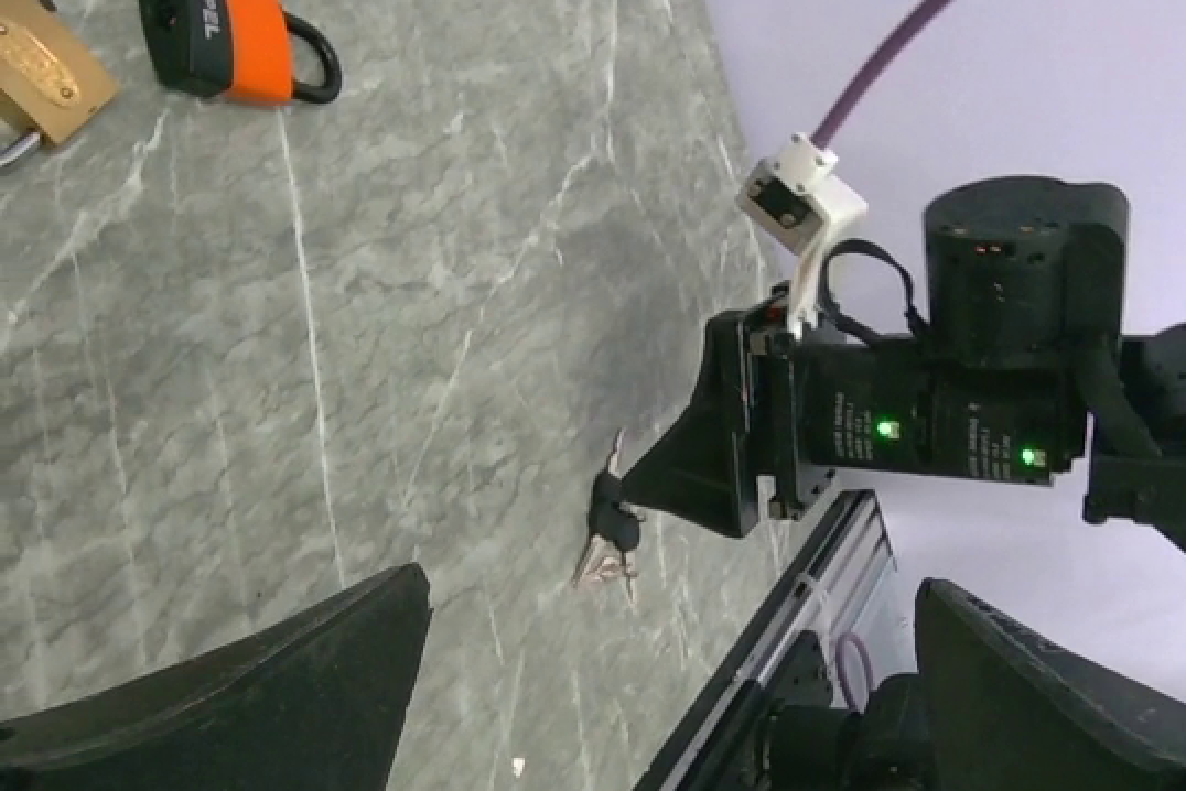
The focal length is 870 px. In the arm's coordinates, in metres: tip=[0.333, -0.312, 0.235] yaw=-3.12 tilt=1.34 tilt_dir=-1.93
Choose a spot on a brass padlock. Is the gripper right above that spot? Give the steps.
Brass padlock: pixel (56, 87)
Spot straight below the gripper: (91, 634)
Offset right in the picture ≈ -0.045 m
Offset up in the picture ≈ 0.160 m
Picture right, in the arm's axes = (cos(yaw), sin(yaw)) = (cos(-3.12), sin(-3.12)) = (-1.000, -0.022)
Picture up, in the arm's axes = (-sin(yaw), cos(yaw)) = (0.022, -1.000)
Move = offset right * picture right + offset up * picture up = -0.045 * (-1.000, -0.022) + 0.160 * (0.022, -1.000) = (0.049, -0.159) m
Goal = tip + move = (0.333, -0.312) + (0.049, -0.159) = (0.382, -0.471) m
Length of the move = sqrt(0.049^2 + (-0.159)^2) = 0.166 m
Lined up (within 0.02 m)? 0.166 >= 0.02, so no
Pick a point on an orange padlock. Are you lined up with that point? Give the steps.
Orange padlock: pixel (217, 27)
Spot straight below the gripper: (91, 634)
Offset right in the picture ≈ -0.010 m (measured in the arm's xy plane; from this camera angle, the point appears right of the landing spot)
Offset up in the picture ≈ 0.201 m
Picture right, in the arm's axes = (cos(yaw), sin(yaw)) = (cos(-3.12), sin(-3.12)) = (-1.000, -0.022)
Picture up, in the arm's axes = (-sin(yaw), cos(yaw)) = (0.022, -1.000)
Move = offset right * picture right + offset up * picture up = -0.010 * (-1.000, -0.022) + 0.201 * (0.022, -1.000) = (0.014, -0.201) m
Goal = tip + move = (0.333, -0.312) + (0.014, -0.201) = (0.347, -0.513) m
Length of the move = sqrt(0.014^2 + (-0.201)^2) = 0.201 m
Lined up (within 0.02 m)? 0.201 >= 0.02, so no
